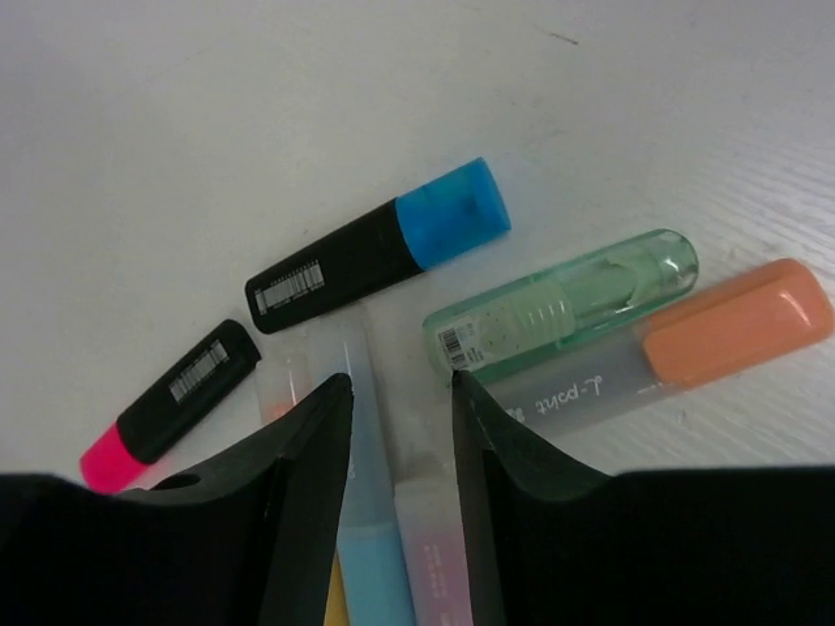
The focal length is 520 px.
width of the blue-capped black marker in scene: 1.0 inches.
closer to camera (the orange highlighter located at (770, 312) vs the blue-capped black marker): The orange highlighter.
